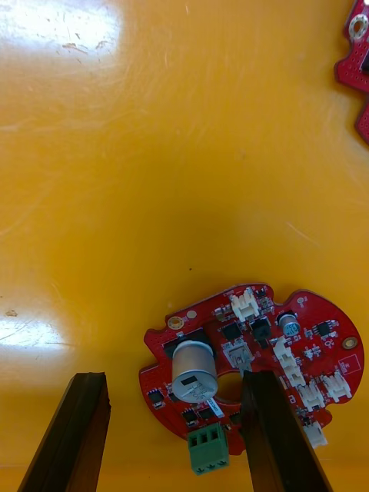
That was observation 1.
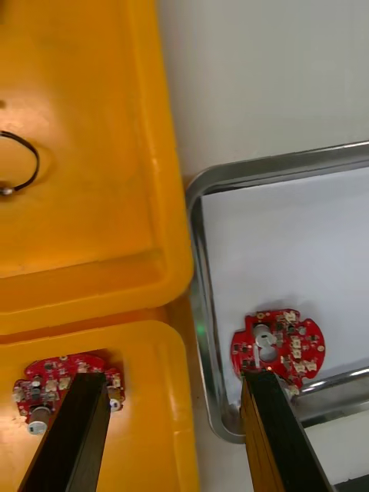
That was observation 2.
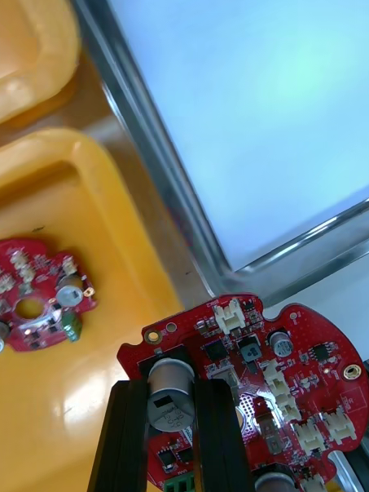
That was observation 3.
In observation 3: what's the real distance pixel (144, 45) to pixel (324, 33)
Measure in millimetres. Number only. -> 119
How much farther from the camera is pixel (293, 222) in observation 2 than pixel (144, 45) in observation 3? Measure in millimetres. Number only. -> 84
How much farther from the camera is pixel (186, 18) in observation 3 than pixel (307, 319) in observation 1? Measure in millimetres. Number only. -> 79
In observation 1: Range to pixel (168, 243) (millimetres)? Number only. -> 109
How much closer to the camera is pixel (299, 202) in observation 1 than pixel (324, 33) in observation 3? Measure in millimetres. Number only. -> 98
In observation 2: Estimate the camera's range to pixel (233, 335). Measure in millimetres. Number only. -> 288
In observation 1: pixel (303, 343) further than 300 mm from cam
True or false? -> False.
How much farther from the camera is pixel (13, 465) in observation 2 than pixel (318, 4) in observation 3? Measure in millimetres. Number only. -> 73
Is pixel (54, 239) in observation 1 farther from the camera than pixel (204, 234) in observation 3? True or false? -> False.
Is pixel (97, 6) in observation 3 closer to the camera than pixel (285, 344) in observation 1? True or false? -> False.
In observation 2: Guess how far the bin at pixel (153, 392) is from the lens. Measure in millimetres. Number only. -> 286
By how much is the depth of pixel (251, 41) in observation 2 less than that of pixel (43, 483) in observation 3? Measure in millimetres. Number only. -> 39
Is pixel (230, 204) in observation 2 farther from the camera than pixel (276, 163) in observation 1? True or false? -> True.
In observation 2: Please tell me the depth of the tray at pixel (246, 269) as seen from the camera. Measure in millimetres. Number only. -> 275
